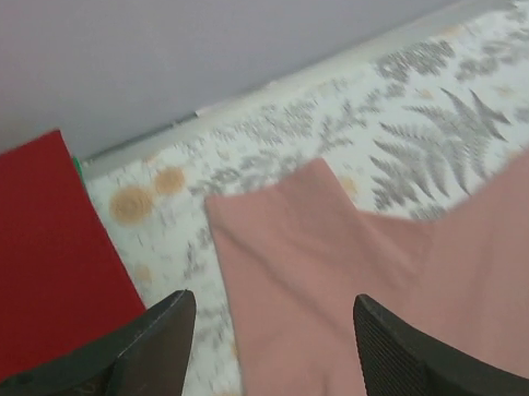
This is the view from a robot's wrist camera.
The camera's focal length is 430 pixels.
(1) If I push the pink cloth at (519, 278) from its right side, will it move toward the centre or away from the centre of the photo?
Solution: Toward the centre.
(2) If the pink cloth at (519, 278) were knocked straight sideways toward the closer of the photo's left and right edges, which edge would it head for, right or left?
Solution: Right.
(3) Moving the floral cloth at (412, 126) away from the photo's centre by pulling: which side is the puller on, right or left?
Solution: Right.
